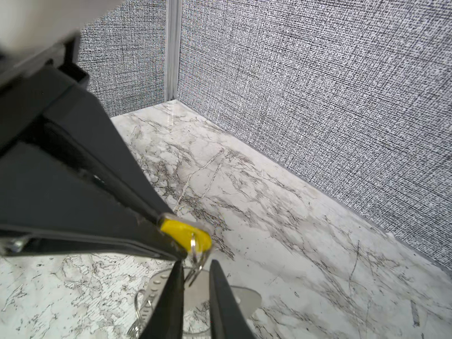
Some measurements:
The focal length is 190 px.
[request] What's the fingertip-to-target distance if the target is the yellow tag at (176,228)? Roughly is fine. Write numbers in words.
[reply] three centimetres
